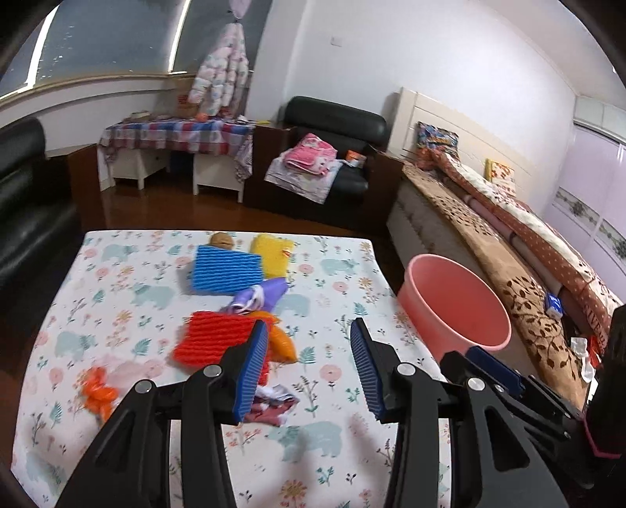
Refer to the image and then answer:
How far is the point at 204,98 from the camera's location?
1.265 meters

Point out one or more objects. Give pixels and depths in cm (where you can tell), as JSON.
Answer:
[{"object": "pink bucket", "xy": [458, 308], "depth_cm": 43.1}, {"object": "orange plastic scrap", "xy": [98, 390]}, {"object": "purple wrapper", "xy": [266, 293], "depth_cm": 26.4}, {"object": "brown nut-like ball", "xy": [222, 239], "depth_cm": 32.6}, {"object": "black armchair", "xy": [333, 129], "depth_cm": 160.5}, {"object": "crumpled wrapper", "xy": [274, 402], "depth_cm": 18.4}]

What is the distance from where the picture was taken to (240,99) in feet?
4.776

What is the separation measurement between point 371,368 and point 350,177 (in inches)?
55.82

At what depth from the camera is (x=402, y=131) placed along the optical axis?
1628mm

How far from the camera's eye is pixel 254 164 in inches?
52.73

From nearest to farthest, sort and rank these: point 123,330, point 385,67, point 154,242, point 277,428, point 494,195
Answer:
1. point 277,428
2. point 123,330
3. point 154,242
4. point 494,195
5. point 385,67

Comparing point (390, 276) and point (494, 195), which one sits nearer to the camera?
point (494, 195)

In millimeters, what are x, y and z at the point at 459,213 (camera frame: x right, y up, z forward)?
(606, 210, 838)

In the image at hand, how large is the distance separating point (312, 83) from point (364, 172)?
0.966 m

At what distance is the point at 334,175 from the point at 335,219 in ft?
0.945

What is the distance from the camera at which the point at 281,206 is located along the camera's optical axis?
1480 millimetres

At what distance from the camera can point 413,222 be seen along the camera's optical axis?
1.123 m

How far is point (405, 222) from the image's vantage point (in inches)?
48.25

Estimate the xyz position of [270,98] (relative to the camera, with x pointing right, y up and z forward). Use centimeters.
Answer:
(-32.7, 135.3, 159.9)

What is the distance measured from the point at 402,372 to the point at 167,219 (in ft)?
5.006

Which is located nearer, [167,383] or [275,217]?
[167,383]

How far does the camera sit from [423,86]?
146.1cm
